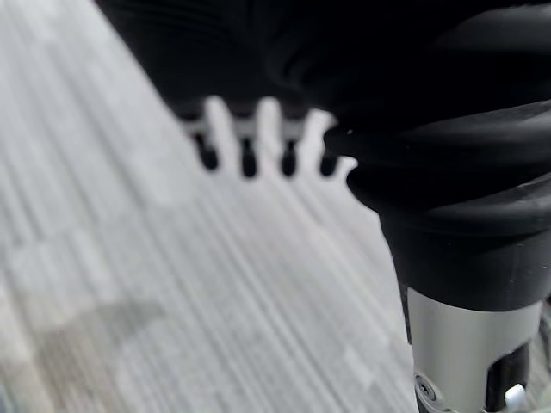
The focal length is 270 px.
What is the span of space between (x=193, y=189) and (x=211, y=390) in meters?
0.30

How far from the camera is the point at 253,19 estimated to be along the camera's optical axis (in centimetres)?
7.2

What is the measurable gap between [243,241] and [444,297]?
0.39m

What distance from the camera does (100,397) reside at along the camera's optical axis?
0.29m

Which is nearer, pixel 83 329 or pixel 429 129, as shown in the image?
pixel 429 129

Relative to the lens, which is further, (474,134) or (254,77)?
(254,77)

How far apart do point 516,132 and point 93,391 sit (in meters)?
0.40

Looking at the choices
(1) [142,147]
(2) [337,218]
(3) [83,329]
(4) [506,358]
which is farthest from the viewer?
(2) [337,218]

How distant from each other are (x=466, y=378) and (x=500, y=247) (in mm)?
52

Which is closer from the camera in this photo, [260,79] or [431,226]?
[431,226]

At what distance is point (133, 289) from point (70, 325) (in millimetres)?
74

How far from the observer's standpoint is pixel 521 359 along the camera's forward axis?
0.303ft

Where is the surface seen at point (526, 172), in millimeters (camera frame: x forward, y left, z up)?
(73, -67, 13)

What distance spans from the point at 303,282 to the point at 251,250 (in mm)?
108

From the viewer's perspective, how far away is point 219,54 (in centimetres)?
8.5

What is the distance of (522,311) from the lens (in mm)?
91

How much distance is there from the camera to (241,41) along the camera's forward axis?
8.1cm

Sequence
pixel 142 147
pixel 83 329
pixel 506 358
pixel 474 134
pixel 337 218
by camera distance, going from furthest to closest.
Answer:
pixel 337 218
pixel 142 147
pixel 83 329
pixel 506 358
pixel 474 134

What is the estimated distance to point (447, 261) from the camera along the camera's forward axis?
8.3 centimetres

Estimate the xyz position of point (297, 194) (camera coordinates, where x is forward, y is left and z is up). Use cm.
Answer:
(57.4, -3.4, 6.0)

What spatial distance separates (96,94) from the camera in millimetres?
484

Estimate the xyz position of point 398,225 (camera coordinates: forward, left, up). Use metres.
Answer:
(0.086, -0.037, -0.001)

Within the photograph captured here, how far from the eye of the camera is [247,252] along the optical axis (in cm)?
45.8
